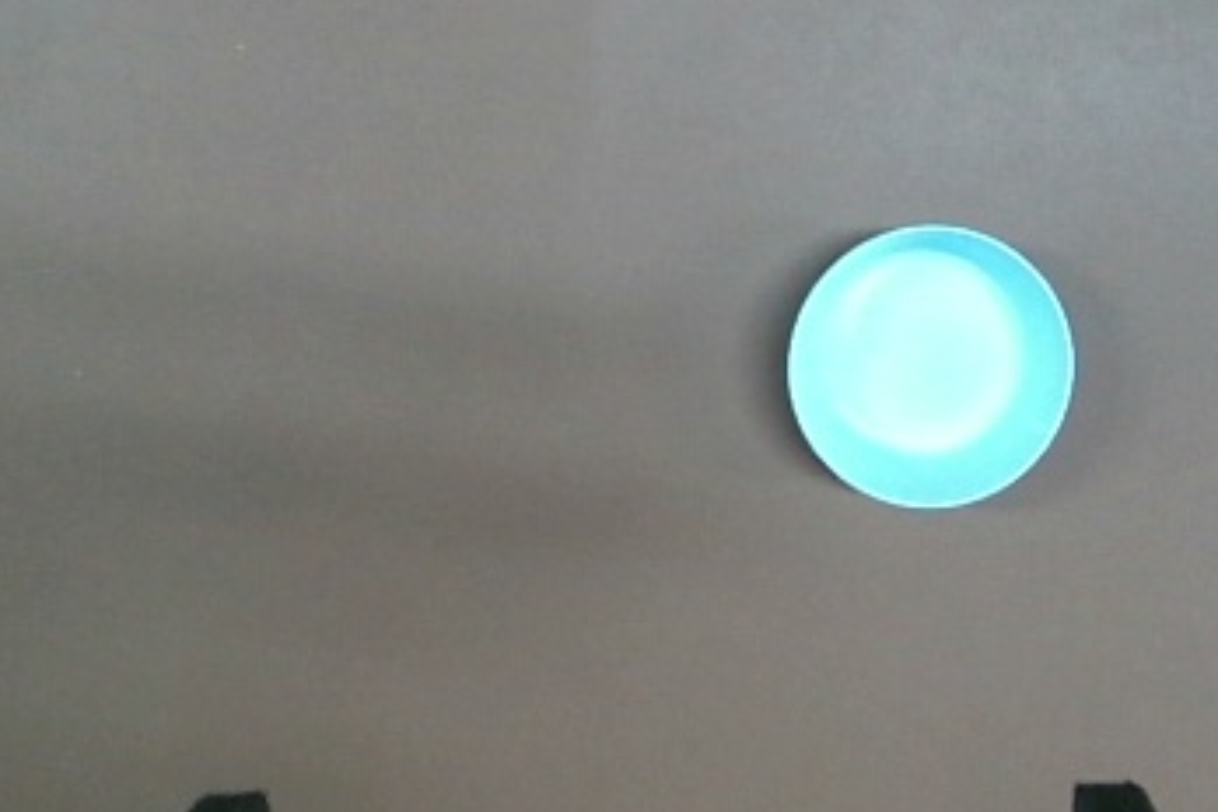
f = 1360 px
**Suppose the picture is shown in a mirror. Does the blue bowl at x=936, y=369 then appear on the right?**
no

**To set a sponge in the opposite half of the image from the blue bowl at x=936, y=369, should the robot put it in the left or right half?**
left

